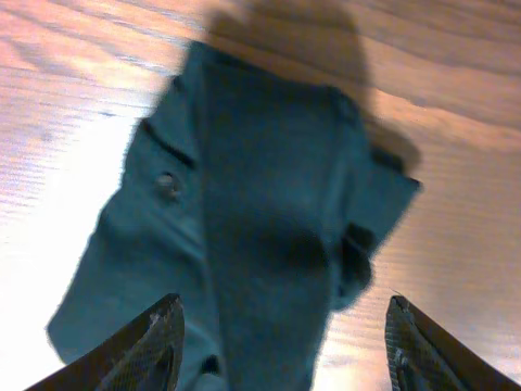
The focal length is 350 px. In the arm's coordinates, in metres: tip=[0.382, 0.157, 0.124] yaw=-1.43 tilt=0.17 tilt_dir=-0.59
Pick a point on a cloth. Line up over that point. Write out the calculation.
Cloth: at (256, 206)
Spot straight below the gripper: (269, 225)
Error right in the image ≈ -0.006 m
Error up in the image ≈ 0.009 m
Image right, in the arm's axes = (cos(yaw), sin(yaw)) = (cos(-1.43), sin(-1.43)) = (0.140, -0.990)
Image up, in the arm's axes = (-sin(yaw), cos(yaw)) = (0.990, 0.140)
Move = error right * image right + error up * image up = -0.006 * (0.140, -0.990) + 0.009 * (0.990, 0.140) = (0.008, 0.007) m
Target = tip + move = (0.382, 0.157) + (0.008, 0.007) = (0.390, 0.164) m
Distance to move = sqrt(0.008^2 + 0.007^2) = 0.011 m
Already lined up (within 0.02 m)? 0.011 < 0.02, so yes
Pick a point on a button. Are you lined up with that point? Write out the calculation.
Button: at (169, 185)
Spot straight below the gripper: (269, 225)
Error right in the image ≈ -0.046 m
Error up in the image ≈ 0.016 m
Image right, in the arm's axes = (cos(yaw), sin(yaw)) = (cos(-1.43), sin(-1.43)) = (0.140, -0.990)
Image up, in the arm's axes = (-sin(yaw), cos(yaw)) = (0.990, 0.140)
Move = error right * image right + error up * image up = -0.046 * (0.140, -0.990) + 0.016 * (0.990, 0.140) = (0.009, 0.048) m
Target = tip + move = (0.382, 0.157) + (0.009, 0.048) = (0.391, 0.205) m
Distance to move = sqrt(0.009^2 + 0.048^2) = 0.049 m
Lined up (within 0.02 m)? 0.049 >= 0.02, so no
